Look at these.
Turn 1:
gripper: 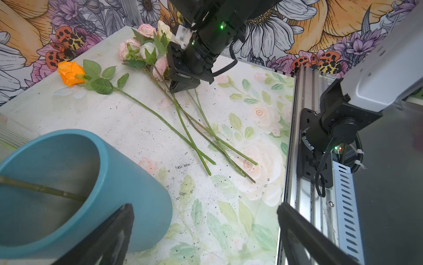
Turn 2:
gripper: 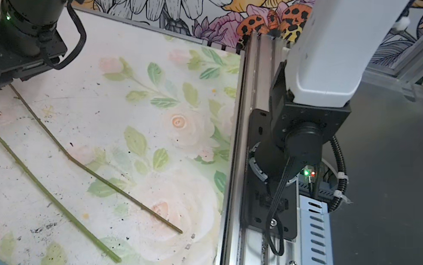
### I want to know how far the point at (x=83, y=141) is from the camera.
Around 39.1 cm

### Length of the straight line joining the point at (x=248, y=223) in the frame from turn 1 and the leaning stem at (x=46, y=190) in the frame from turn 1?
Around 28.2 cm

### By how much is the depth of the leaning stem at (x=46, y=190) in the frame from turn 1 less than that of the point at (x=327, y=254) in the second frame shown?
30.7 cm

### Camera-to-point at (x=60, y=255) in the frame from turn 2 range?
Around 29.2 cm

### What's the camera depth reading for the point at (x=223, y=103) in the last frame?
Around 52.3 cm

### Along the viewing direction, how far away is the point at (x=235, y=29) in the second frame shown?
Around 67.0 cm

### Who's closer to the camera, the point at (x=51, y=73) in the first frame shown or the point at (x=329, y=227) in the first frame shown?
The point at (x=329, y=227) in the first frame shown

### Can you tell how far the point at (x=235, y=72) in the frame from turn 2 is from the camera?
Around 57.8 cm

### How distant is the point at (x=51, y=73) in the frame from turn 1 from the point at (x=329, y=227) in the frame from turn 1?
Around 82.9 cm

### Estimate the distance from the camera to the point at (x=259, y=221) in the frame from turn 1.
Around 27.6 cm

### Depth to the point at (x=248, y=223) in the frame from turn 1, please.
Around 27.2 cm

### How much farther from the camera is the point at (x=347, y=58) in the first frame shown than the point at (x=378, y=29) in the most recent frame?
19.1 cm

